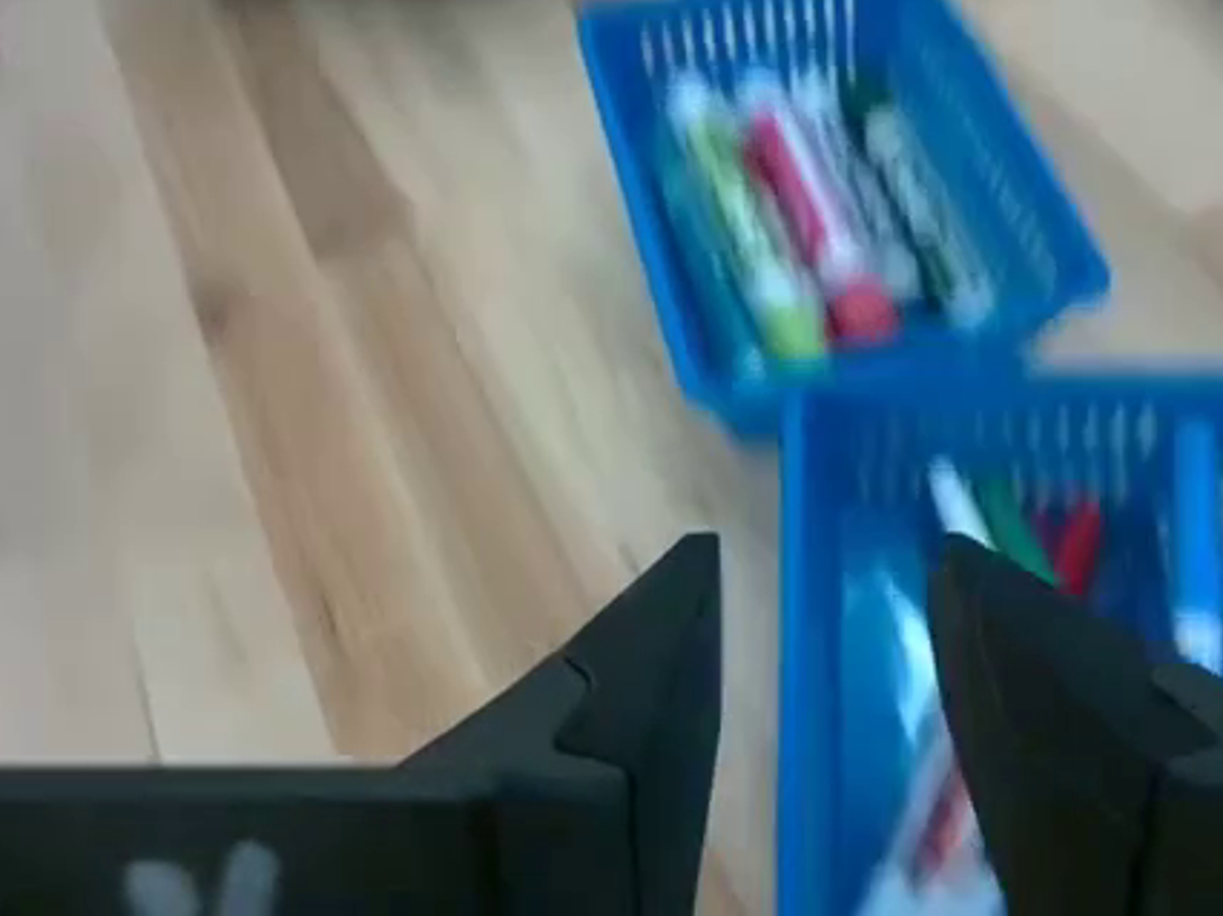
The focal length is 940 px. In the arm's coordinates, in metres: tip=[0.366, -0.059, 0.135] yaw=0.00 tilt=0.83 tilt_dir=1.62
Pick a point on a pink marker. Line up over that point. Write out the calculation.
Pink marker: at (779, 153)
Spot straight below the gripper: (808, 704)
Gap right in the image ~ -0.003 m
Gap up in the image ~ 0.178 m
Image right, in the arm's axes = (cos(yaw), sin(yaw)) = (cos(0.00), sin(0.00)) = (1.000, 0.000)
Image up, in the arm's axes = (-sin(yaw), cos(yaw)) = (0.000, 1.000)
Move = gap right * image right + gap up * image up = -0.003 * (1.000, 0.000) + 0.178 * (0.000, 1.000) = (-0.003, 0.178) m
New position = tip + move = (0.366, -0.059) + (-0.003, 0.178) = (0.363, 0.119) m
Length of the move = sqrt((-0.003)**2 + 0.178**2) = 0.178 m
Already lined up (within 0.02 m)? 0.178 >= 0.02, so no
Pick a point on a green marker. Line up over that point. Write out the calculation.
Green marker: at (773, 279)
Spot straight below the gripper: (808, 704)
Gap right in the image ~ -0.006 m
Gap up in the image ~ 0.123 m
Image right, in the arm's axes = (cos(yaw), sin(yaw)) = (cos(0.00), sin(0.00)) = (1.000, 0.000)
Image up, in the arm's axes = (-sin(yaw), cos(yaw)) = (0.000, 1.000)
Move = gap right * image right + gap up * image up = -0.006 * (1.000, 0.000) + 0.123 * (0.000, 1.000) = (-0.006, 0.123) m
New position = tip + move = (0.366, -0.059) + (-0.006, 0.123) = (0.360, 0.064) m
Length of the move = sqrt((-0.006)**2 + 0.123**2) = 0.123 m
Already lined up (within 0.02 m)? 0.123 >= 0.02, so no
